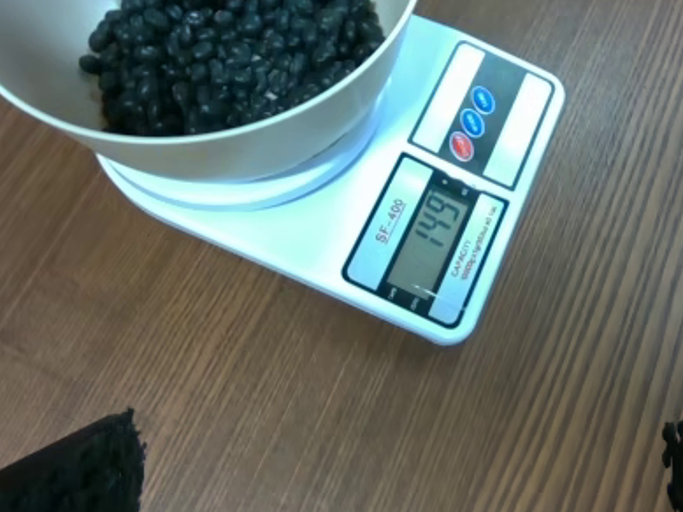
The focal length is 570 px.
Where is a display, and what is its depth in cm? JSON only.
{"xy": [443, 213], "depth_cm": 26.3}
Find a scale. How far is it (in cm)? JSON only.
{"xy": [385, 221], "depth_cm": 25.7}
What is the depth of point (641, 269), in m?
0.279
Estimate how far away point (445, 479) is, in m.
0.242
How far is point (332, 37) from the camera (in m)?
0.247
